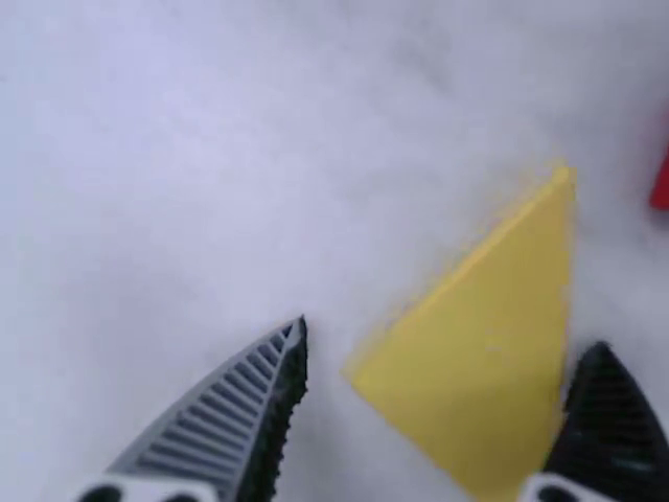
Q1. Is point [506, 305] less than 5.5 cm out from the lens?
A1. no

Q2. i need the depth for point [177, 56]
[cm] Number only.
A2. 11

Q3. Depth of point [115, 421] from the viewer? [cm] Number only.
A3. 14

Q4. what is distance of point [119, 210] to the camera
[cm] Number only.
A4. 12

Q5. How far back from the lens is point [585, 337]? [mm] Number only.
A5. 108

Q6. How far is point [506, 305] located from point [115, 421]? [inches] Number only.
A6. 4

